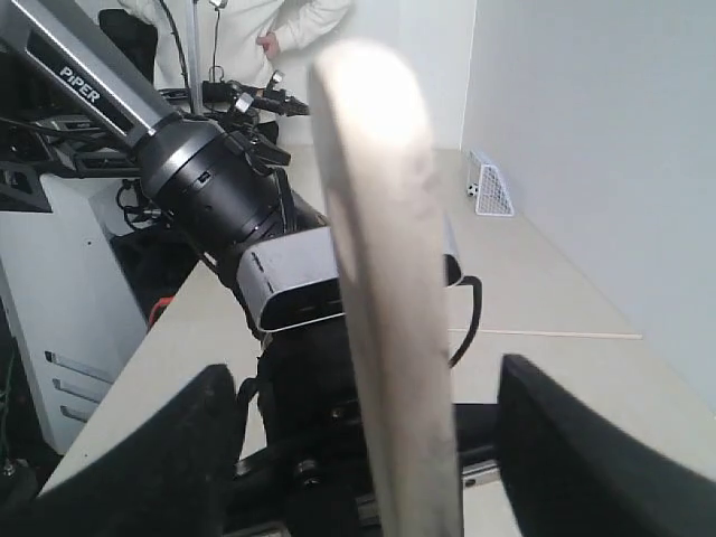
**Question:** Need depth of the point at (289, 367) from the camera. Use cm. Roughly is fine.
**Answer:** 21 centimetres

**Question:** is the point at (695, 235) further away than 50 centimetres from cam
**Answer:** Yes

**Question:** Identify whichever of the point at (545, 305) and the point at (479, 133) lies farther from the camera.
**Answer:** The point at (479, 133)

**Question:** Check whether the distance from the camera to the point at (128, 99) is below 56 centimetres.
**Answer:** Yes

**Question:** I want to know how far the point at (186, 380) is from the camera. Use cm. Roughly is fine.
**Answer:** 67 centimetres

